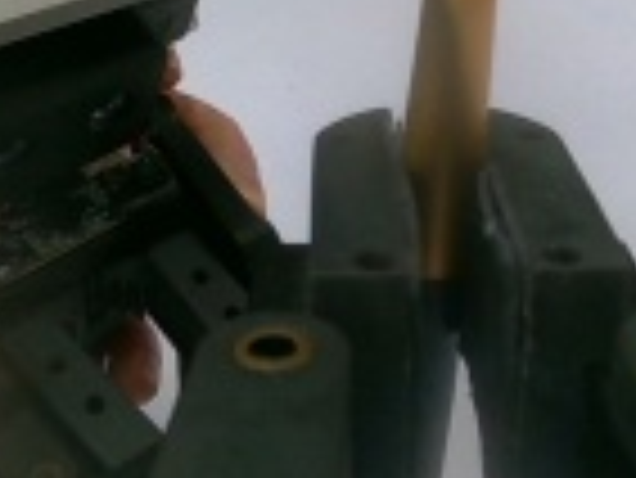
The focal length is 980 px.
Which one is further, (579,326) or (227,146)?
(227,146)

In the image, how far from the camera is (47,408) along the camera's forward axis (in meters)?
0.161

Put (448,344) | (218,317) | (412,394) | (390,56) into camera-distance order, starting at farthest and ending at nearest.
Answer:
1. (390,56)
2. (218,317)
3. (448,344)
4. (412,394)

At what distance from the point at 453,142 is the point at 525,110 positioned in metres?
0.266

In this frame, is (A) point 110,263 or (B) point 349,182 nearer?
(B) point 349,182

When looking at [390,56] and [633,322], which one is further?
[390,56]

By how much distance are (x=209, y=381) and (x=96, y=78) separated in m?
0.114

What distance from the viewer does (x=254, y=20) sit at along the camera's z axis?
0.471 m

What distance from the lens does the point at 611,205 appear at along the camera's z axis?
0.309 meters

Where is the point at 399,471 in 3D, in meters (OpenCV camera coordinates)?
(0.007, 0.019, 0.084)

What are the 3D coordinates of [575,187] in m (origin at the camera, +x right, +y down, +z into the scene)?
(0.024, -0.005, 0.090)

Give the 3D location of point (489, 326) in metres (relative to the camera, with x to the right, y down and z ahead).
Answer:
(0.015, 0.008, 0.087)

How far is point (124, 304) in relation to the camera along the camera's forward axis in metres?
0.193

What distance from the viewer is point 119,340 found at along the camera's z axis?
0.200 meters

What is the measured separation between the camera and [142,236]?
18.9 cm

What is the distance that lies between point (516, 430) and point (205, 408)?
0.029 metres

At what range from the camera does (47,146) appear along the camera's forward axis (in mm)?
176

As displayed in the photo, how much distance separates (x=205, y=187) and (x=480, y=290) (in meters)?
0.108

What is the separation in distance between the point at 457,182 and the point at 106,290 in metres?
0.107

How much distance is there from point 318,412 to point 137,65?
0.123 meters

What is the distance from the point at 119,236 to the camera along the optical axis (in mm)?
186

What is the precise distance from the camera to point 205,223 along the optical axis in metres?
0.192

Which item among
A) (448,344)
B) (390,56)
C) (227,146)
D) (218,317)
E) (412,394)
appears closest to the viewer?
(412,394)
